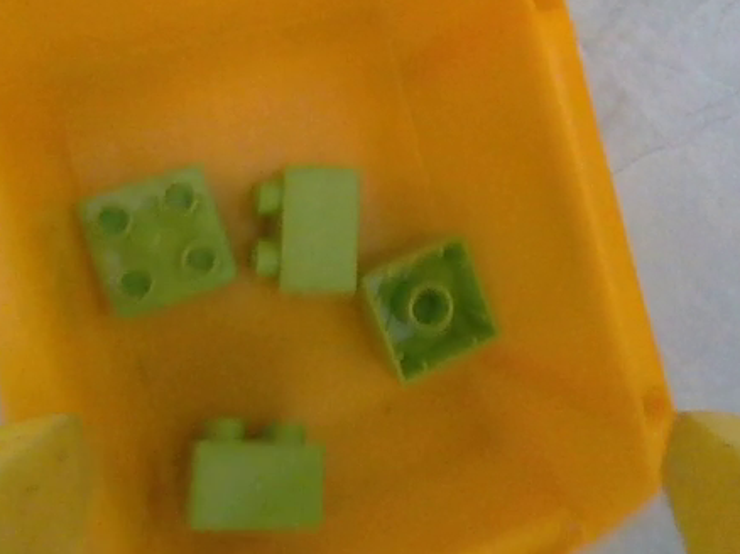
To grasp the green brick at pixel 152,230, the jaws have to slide left.
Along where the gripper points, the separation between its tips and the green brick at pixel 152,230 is 8 centimeters.
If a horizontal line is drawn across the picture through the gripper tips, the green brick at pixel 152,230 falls above it.
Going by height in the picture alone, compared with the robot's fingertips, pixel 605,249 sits higher.
